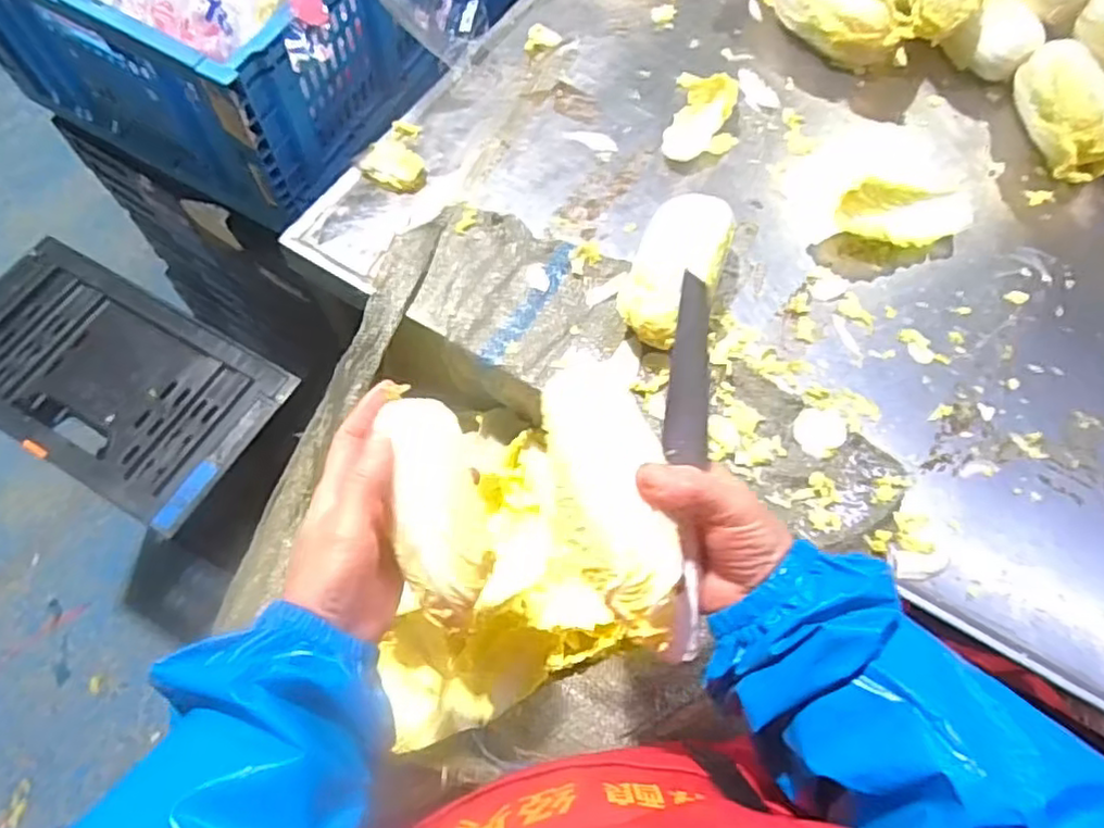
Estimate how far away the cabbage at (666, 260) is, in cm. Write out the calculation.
Edge pixels: (708, 195), (644, 344)
Actual size parallel to the image plane ≈ 14.2 cm
Apparent size = √((708 - 644)² + (344 - 195)²) = 162 px
Focal length ≈ 710 px
Depth = focal length × actual size / apparent size = 710 × 14.2 / 162 = 62.2 cm
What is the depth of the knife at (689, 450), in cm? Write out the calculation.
Edge pixels: (692, 271), (677, 657)
Actual size parallel to the image plane ≈ 20.5 cm
Apparent size = √((692 - 677)² + (657 - 271)²) = 386 px
Depth = focal length × actual size / apparent size = 710 × 20.5 / 386 = 37.7 cm
